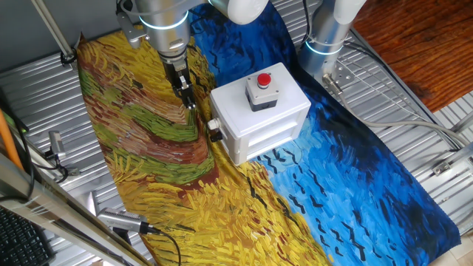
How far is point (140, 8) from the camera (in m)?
0.645
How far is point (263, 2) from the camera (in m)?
0.645
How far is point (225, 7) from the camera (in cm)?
62.9
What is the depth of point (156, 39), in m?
0.708
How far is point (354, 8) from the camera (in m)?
0.923
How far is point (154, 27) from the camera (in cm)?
69.1
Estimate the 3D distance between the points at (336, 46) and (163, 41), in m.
0.584
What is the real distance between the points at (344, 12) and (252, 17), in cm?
38.7
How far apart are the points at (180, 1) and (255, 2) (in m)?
0.141
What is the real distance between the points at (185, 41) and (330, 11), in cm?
44.0
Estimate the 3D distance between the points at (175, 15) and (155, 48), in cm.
10.6
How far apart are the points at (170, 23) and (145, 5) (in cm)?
5.9
